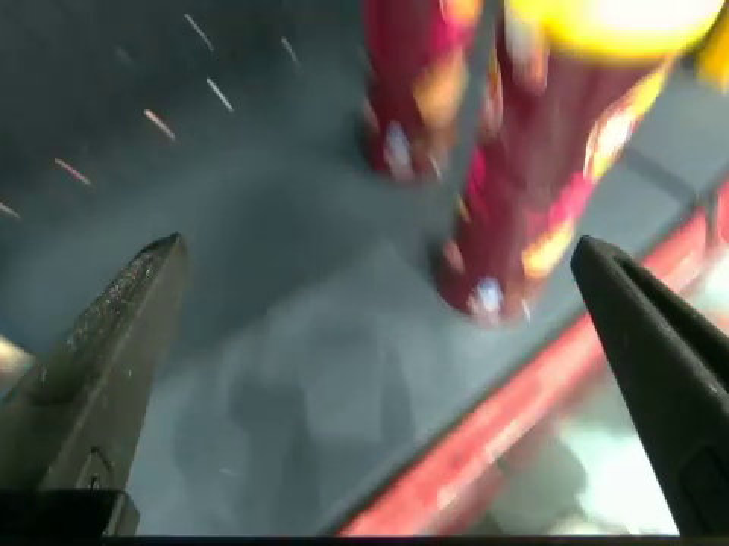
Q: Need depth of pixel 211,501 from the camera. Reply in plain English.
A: Close to 10.4 inches.
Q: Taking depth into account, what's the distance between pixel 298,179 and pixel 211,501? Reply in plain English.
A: About 9.3 inches apart.
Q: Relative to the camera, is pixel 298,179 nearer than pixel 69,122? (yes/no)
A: no
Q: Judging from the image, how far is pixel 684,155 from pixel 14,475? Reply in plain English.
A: ~19.1 inches
